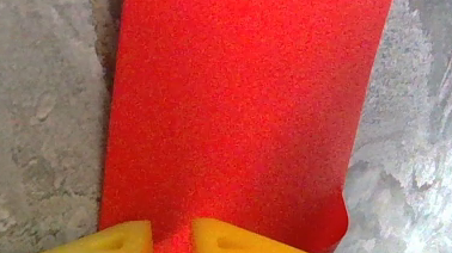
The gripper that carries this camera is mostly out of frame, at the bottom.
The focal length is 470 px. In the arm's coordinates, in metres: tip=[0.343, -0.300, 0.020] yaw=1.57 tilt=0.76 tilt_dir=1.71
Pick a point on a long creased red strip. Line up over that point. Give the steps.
Long creased red strip: at (250, 20)
Going straight down, the gripper lands at: (157, 238)
Gap right in the image ≈ 0.023 m
Gap up in the image ≈ 0.042 m
Image right, in the arm's axes = (cos(yaw), sin(yaw)) = (cos(1.57), sin(1.57)) = (0.001, 1.000)
Image up, in the arm's axes = (-sin(yaw), cos(yaw)) = (-1.000, 0.001)
Move = gap right × image right + gap up × image up = 0.023 × (0.001, 1.000) + 0.042 × (-1.000, 0.001) = (-0.042, 0.023) m
New position = tip + move = (0.343, -0.300) + (-0.042, 0.023) = (0.301, -0.277) m
Length of the move = √((-0.042)² + 0.023²) = 0.048 m
Lined up before moving (within 0.02 m)? 0.048 ≥ 0.02, so no
